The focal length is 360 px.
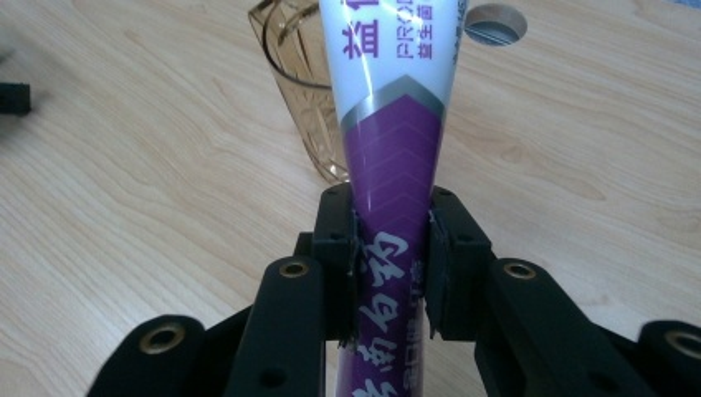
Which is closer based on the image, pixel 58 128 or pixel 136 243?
pixel 136 243

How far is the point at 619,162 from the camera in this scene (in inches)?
8.80

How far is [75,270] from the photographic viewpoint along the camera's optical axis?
226 mm

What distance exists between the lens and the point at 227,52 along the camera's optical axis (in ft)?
0.995

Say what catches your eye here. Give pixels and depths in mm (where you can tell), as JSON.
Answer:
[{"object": "tube", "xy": [395, 166], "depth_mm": 82}, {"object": "mug", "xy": [305, 81]}]

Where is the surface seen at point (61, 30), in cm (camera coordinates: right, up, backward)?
(-27.2, 16.0, -33.7)

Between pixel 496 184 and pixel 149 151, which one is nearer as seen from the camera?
pixel 496 184

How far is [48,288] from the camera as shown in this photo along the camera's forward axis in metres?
0.222

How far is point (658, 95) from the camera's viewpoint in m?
0.244

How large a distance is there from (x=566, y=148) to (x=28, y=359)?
349mm

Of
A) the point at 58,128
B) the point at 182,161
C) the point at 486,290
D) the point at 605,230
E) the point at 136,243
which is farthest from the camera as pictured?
the point at 58,128

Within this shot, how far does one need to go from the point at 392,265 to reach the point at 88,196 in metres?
0.254

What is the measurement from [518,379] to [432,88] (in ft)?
0.198

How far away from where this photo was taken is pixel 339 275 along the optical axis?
77mm

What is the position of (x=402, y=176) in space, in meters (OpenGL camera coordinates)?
(0.012, 0.005, -0.082)

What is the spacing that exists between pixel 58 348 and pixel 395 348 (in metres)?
0.219

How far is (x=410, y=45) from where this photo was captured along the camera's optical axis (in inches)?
2.96

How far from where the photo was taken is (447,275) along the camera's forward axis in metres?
0.078
